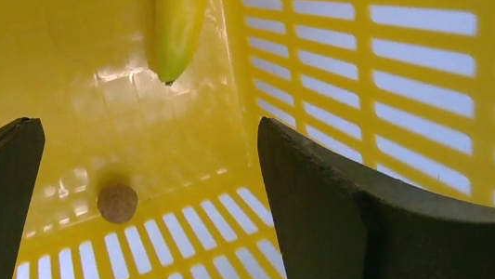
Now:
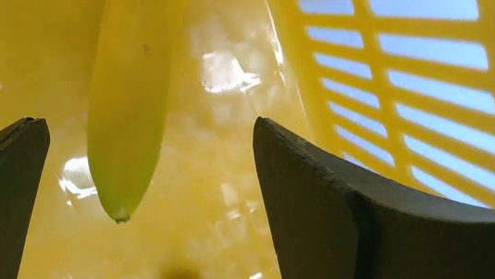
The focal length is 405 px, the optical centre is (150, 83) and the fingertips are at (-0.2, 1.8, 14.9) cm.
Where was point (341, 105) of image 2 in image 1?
[263, 81]
